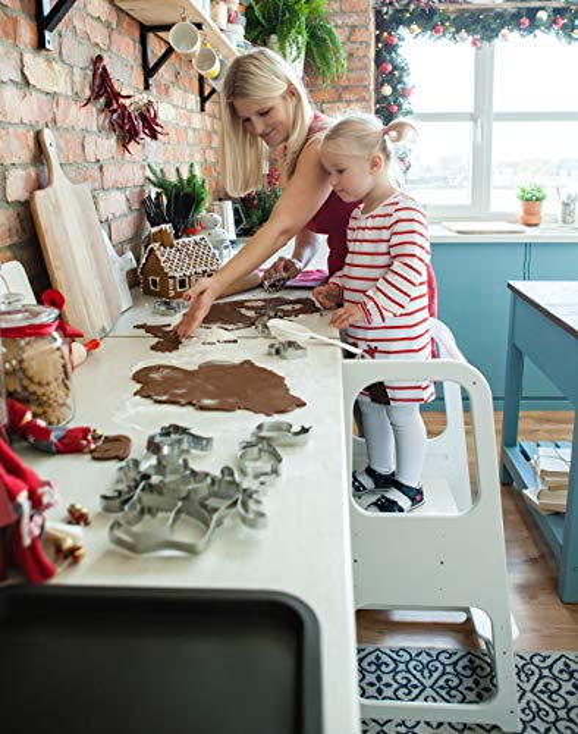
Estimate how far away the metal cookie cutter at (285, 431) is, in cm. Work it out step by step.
Edge pixels: (254, 428), (307, 438)
Physical span parallel to the image plane ≈ 7.3 cm
Span in pixels = √((307 - 254)² + (438 - 428)²) = 54 px
Focal length ≈ 740 px
Depth = focal length · physical span / span in pixels = 740 · 7.3 / 54 = 100.0 cm
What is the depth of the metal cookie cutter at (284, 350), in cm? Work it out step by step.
Edge pixels: (267, 350), (306, 350)
Physical span parallel to the image plane ≈ 7.7 cm
Span in pixels = 306 - 267 = 39 px
Depth = focal length · physical span / span in pixels = 740 · 7.7 / 39 = 146.1 cm
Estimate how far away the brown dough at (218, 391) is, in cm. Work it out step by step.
Edge pixels: (135, 390), (306, 402)
Physical span parallel to the image plane ≈ 28.9 cm
Span in pixels = √((306 - 135)² + (402 - 390)²) = 171 px
Depth = focal length · physical span / span in pixels = 740 · 28.9 / 171 = 125.1 cm
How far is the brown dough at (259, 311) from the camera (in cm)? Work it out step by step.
Edge pixels: (205, 317), (320, 310)
Physical span parallel to the image plane ≈ 29.7 cm
Span in pixels = √((320 - 205)² + (317 - 310)²) = 115 px
Depth = focal length · physical span / span in pixels = 740 · 29.7 / 115 = 191.1 cm
